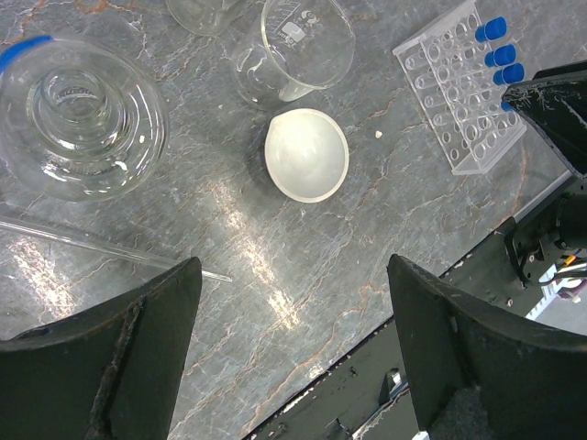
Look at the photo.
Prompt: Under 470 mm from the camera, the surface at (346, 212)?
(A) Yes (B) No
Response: A

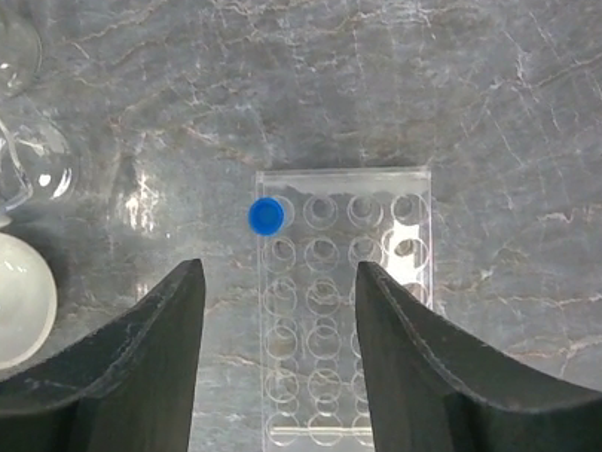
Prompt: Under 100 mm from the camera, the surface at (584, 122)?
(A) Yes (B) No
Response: B

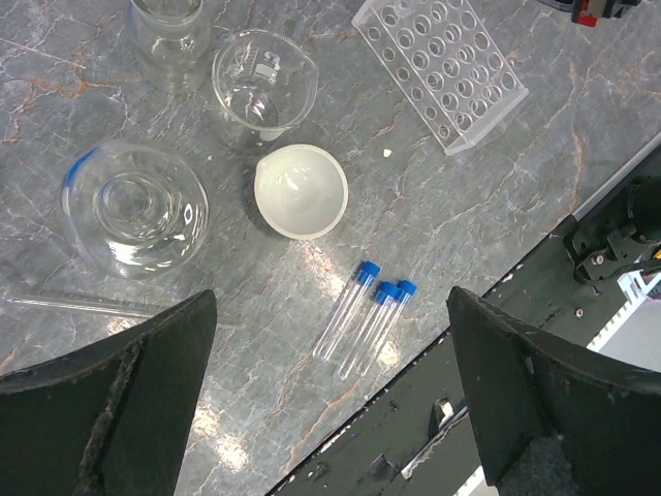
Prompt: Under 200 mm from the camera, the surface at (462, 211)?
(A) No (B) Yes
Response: A

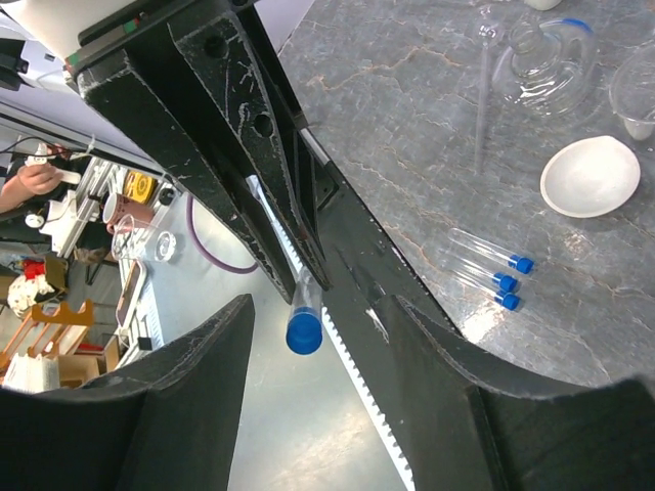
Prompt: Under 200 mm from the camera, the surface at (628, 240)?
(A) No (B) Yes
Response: A

